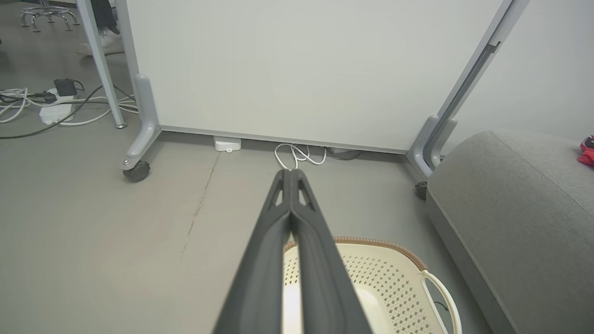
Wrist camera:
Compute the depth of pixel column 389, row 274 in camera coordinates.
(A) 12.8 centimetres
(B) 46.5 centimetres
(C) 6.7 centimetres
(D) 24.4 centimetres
B
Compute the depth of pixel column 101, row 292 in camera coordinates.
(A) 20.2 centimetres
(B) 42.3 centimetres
B
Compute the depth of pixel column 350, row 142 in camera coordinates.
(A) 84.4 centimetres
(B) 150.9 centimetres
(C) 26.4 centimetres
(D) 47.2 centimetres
A
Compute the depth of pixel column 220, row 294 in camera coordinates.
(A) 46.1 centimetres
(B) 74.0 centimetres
A
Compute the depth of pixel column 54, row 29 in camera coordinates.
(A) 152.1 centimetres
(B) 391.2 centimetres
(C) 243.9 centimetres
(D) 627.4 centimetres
A
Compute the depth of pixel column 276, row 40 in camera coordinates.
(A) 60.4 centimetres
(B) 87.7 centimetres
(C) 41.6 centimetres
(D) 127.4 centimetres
A
